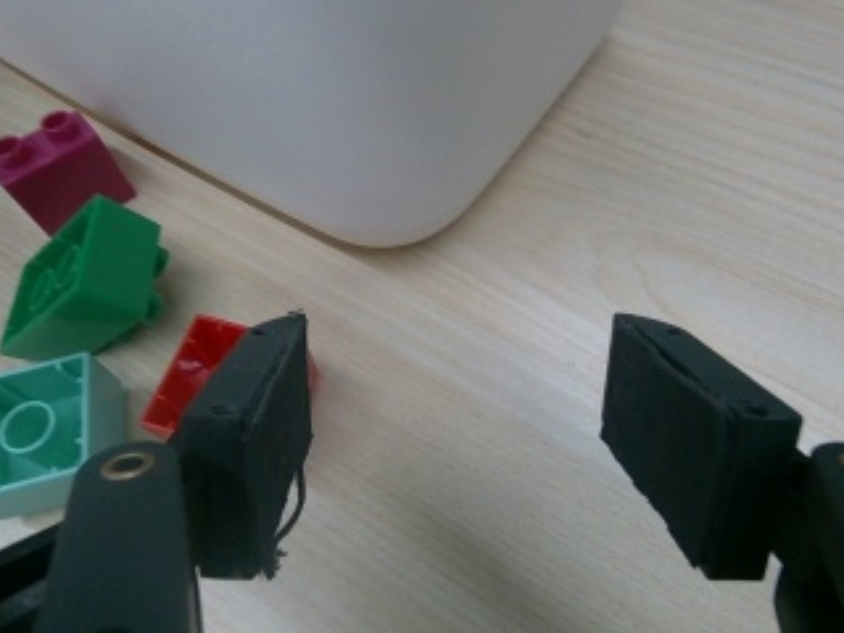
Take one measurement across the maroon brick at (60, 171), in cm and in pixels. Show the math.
True size ≈ 3.1 cm
Edges: (11, 196), (105, 149)
Size in the image = √((105 − 11)² + (196 − 149)²) = 105 px
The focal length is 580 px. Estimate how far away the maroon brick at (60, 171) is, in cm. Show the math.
Depth = focal length × true size / size in the image = 580 × 3.1 / 105 = 17.1 cm
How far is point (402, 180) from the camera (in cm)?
14.9
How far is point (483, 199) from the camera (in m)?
0.196
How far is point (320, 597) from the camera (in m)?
0.136
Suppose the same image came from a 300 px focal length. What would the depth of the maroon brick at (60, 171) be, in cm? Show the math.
Depth = focal length × true size / size in the image = 300 × 3.1 / 105 = 8.9 cm
